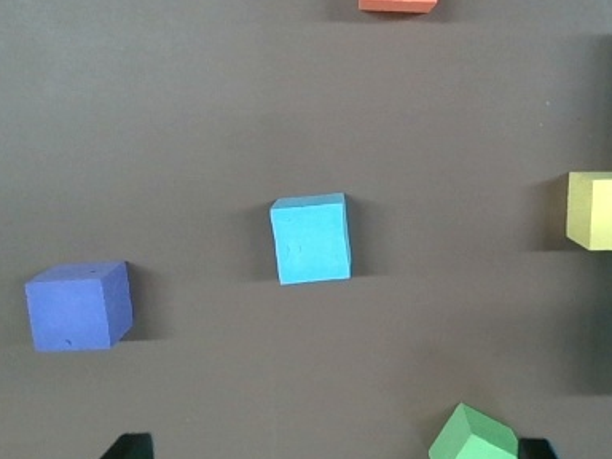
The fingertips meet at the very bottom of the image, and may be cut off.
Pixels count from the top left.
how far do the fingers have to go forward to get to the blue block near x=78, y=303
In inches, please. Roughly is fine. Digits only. 13
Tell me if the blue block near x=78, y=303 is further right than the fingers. No.
